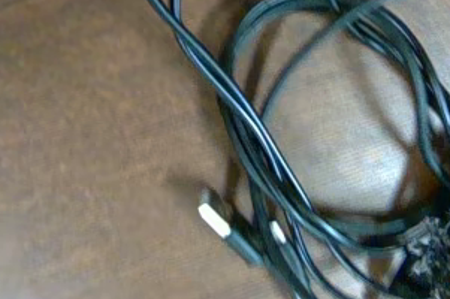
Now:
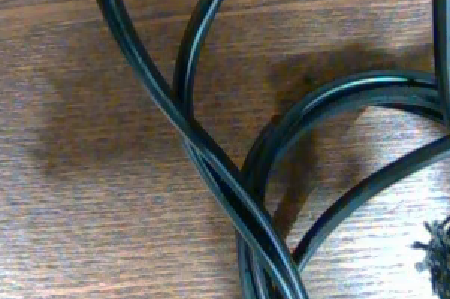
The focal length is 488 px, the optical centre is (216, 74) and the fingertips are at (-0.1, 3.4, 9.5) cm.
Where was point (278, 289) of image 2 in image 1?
[254, 136]
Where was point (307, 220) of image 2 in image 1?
[262, 94]
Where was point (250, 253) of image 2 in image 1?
[232, 118]
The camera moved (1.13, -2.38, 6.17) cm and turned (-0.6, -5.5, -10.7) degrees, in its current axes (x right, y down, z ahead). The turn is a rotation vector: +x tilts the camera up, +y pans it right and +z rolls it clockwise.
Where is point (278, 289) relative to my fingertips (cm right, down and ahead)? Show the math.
Match in image 1: (254, 136)
Lens distortion: small
With the camera's turn undone = (254, 136) rotated by (0.6, 5.5, 10.7) degrees = (289, 142)
Parallax in y = 142 - 289 = -147 px
Pixels from centre = 142 - 74 = 68 px
Depth = (focal length * move down - pixels from centre * move ahead) / parallax = (488 * (-2.38) - 68 * 6.17) / (-147) = (-1161.44 - 419.56) / (-147) = -1581 / (-147) = 10.8 cm
Right of the camera = (x - centre x) * depth / focal length = (278 - 216) * 10.8 / 488 = 1.4 cm
Down from the camera = (y - centre y) * depth / focal length = (289 - 74) * 10.8 / 488 = 4.8 cm
Offset = (right, down, depth) - fingertips = (1.4, 4.8, 10.8) - (-0.1, 3.4, 9.5) = (1.5, 1.4, 1.3) cm
Between the fingers? maybe
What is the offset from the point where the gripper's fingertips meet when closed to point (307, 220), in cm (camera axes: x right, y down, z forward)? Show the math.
Match in image 1: (262, 94)
Lens distortion: small
With the camera's turn undone = (262, 94) rotated by (0.6, 5.5, 10.7) degrees = (305, 102)
Parallax in y = 102 - 220 = -118 px
Pixels from centre = 102 - 74 = 28 px
Depth = (focal length * move down - pixels from centre * move ahead) / parallax = (488 * (-2.38) - 28 * 6.17) / (-118) = (-1161.44 - 172.76) / (-118) = -1334.2 / (-118) = 11.3 cm
Right of the camera = (x - centre x) * depth / focal length = (307 - 216) * 11.3 / 488 = 2.1 cm
Down from the camera = (y - centre y) * depth / focal length = (220 - 74) * 11.3 / 488 = 3.4 cm
Offset = (right, down, depth) - fingertips = (2.1, 3.4, 11.3) - (-0.1, 3.4, 9.5) = (2.2, 0.0, 1.8) cm
Between the fingers? no
